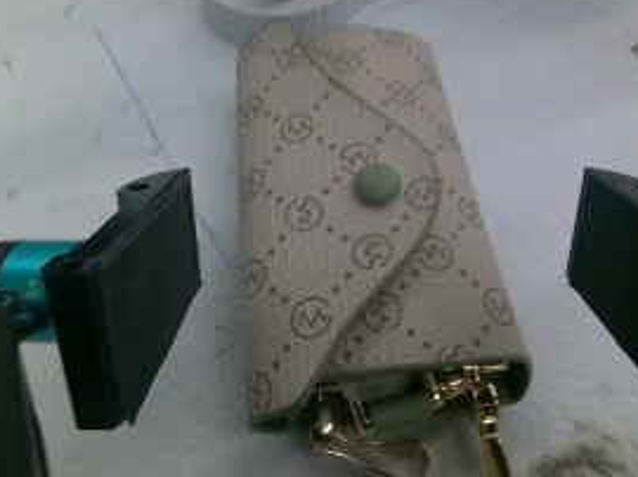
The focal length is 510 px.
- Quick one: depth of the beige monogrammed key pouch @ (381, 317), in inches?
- 4.1 inches
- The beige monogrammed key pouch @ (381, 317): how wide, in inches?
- 2.2 inches
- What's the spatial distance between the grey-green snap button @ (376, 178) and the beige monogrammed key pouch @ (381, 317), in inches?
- 1.2 inches
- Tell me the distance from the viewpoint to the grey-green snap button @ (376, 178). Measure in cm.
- 11.4 centimeters
